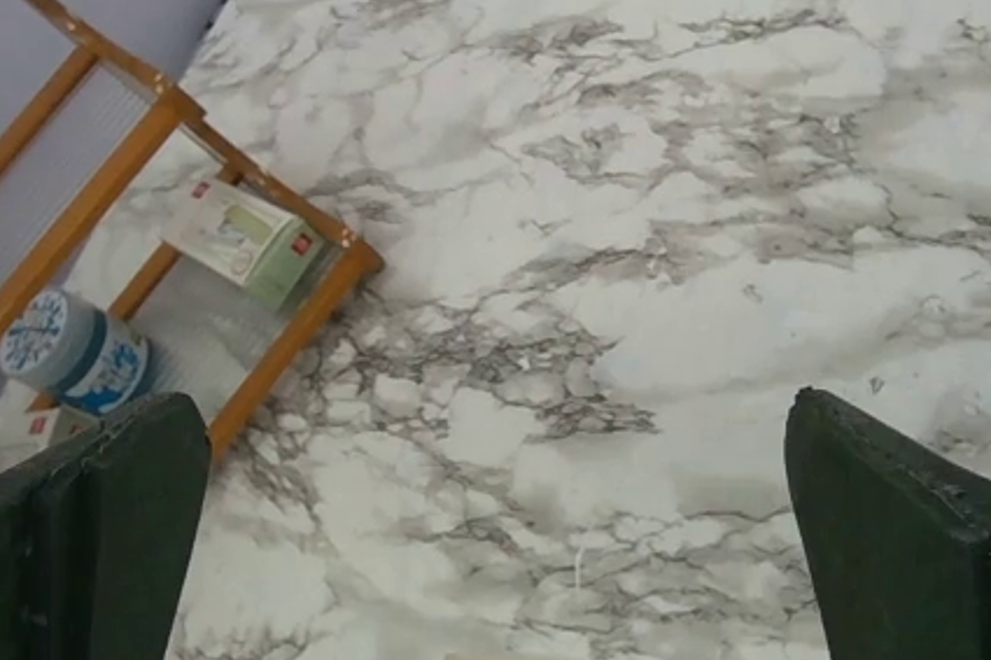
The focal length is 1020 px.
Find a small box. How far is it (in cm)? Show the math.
Position in the image: (250, 236)
Edge pixels: (222, 276), (269, 201)
Apparent size = √((269 - 222)² + (276 - 201)²) = 89 px
Real size ≈ 5.5 cm
Distance = focal length × real size / apparent size = 1020 × 5.5 / 89 = 63.0 cm
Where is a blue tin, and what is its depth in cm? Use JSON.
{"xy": [57, 343], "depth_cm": 62.0}
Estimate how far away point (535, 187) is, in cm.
61.0
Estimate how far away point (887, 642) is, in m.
0.107
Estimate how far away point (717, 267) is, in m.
0.519
